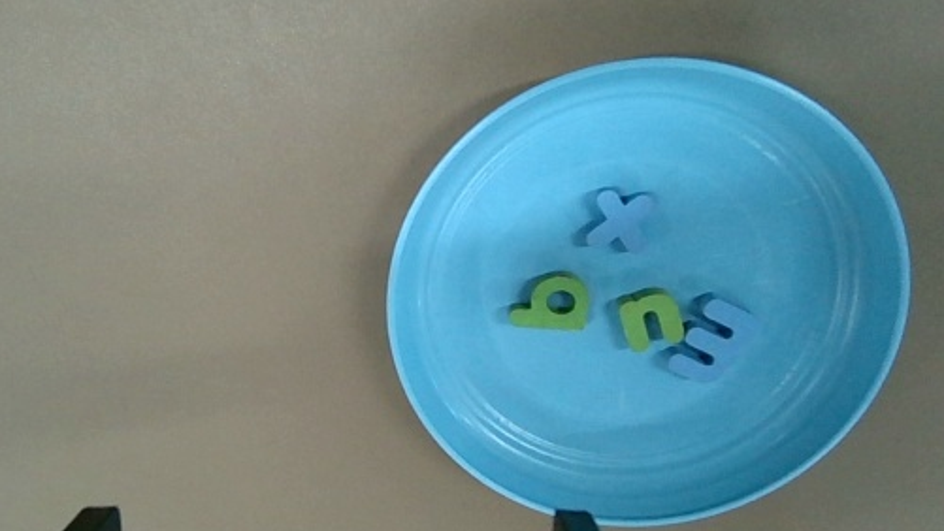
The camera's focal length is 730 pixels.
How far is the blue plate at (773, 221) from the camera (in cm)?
27.7
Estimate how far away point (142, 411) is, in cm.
36.6
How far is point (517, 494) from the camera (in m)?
0.325
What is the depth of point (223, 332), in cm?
34.6
